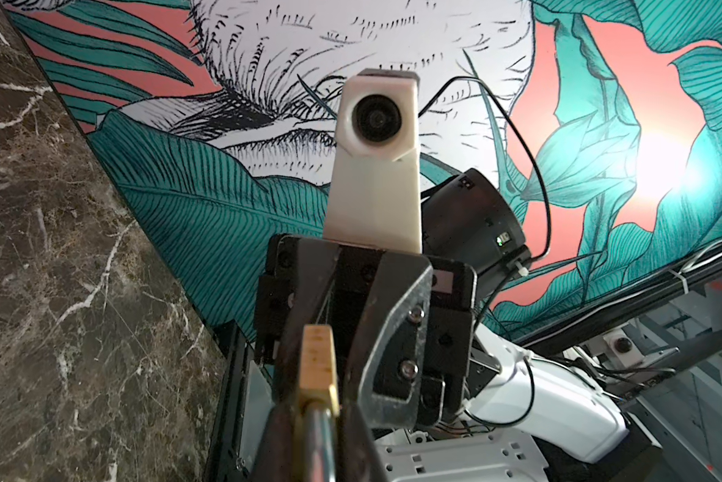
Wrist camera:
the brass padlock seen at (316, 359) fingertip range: 0.017 meters.
